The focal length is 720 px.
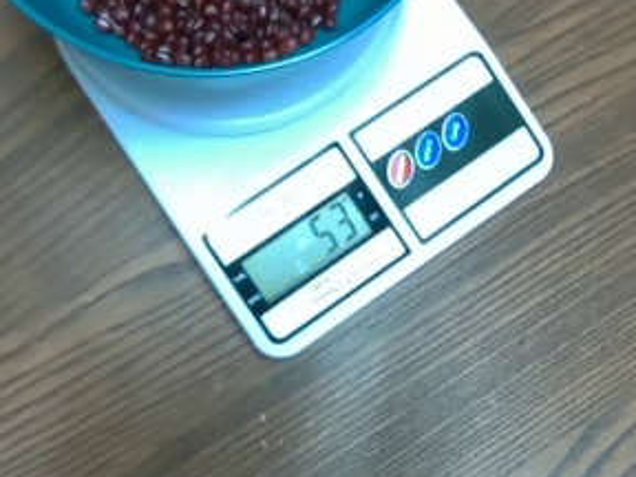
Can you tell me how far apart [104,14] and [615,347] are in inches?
9.94

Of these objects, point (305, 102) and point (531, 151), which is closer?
point (305, 102)

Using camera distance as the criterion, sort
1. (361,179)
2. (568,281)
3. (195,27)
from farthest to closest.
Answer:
(568,281) → (361,179) → (195,27)

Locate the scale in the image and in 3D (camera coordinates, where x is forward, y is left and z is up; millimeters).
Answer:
(471, 65), at (302, -65, 74)

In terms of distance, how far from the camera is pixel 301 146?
292mm

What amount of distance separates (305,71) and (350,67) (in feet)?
0.08

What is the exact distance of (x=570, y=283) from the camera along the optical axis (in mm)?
316

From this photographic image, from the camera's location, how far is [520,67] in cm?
32.6

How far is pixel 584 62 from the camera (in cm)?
32.9

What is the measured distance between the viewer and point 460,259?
314 mm

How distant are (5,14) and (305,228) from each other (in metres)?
0.17

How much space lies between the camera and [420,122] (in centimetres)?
29.9

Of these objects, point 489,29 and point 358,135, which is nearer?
point 358,135

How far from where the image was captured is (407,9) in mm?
301

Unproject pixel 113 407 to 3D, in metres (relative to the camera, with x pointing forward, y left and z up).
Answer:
(0.297, 0.084, -0.069)

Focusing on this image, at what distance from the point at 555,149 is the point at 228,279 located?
0.518 feet

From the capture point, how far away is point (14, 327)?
0.30 meters

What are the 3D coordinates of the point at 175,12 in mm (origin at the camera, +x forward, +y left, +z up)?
(270, 54, 86)
